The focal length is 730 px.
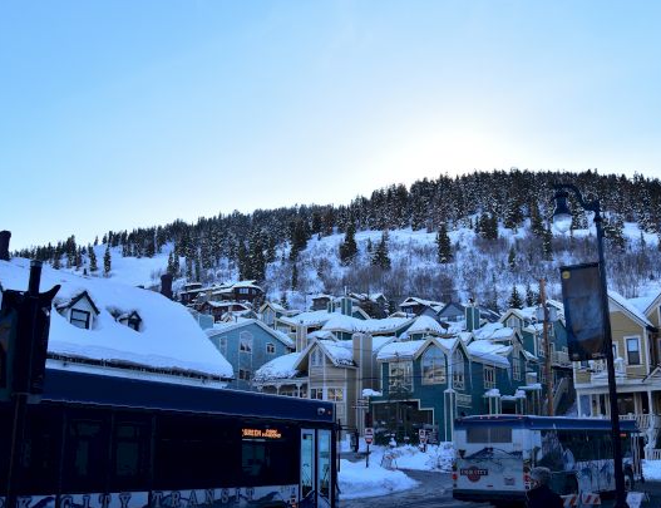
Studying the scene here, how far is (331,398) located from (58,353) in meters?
33.0

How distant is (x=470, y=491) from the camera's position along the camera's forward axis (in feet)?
73.4

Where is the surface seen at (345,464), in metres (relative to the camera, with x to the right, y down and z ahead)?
(0.79, 11.08, 38.06)

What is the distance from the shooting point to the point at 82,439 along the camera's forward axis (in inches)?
367

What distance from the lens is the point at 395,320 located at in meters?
78.4

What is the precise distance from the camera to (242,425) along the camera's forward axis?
1160 centimetres

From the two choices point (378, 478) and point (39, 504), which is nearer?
point (39, 504)

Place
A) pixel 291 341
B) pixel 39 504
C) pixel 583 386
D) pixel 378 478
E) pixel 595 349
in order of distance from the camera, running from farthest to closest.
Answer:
pixel 291 341 → pixel 583 386 → pixel 378 478 → pixel 595 349 → pixel 39 504

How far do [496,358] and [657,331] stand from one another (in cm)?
1663

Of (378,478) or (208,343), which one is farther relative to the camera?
(208,343)

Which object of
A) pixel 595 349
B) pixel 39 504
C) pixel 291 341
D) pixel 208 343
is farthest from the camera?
pixel 291 341

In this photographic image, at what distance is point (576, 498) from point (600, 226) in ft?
20.2

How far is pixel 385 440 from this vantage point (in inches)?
2199

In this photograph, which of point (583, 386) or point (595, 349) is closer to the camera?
point (595, 349)

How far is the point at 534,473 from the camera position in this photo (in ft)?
25.1

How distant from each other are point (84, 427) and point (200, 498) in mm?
2264

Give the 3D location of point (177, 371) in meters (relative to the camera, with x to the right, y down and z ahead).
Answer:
(-7.49, 5.79, 35.94)

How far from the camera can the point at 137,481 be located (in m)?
9.87

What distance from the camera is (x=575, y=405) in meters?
62.7

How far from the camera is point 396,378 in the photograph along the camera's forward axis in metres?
59.2

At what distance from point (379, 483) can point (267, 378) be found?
99.1 feet

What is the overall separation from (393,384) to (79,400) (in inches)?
2009

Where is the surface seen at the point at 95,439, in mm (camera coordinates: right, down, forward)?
(-3027, 2402, 9493)
